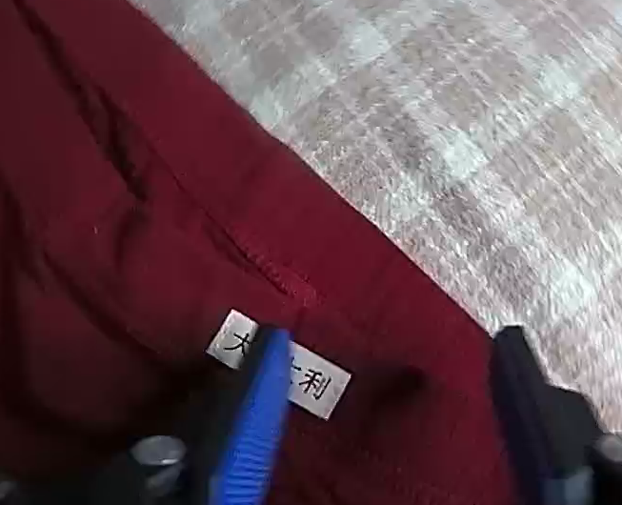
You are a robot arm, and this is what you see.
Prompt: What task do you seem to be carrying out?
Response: Handling or folding a garment

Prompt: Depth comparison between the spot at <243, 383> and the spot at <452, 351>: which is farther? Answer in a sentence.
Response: Of the pair the spot at <243, 383> and the spot at <452, 351>, the one farther out is the spot at <452, 351>.

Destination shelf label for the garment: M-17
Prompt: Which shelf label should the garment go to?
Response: Shelf M-17

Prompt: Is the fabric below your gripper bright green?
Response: No, it's dark red.

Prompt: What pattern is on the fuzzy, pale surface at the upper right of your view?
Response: Plaid

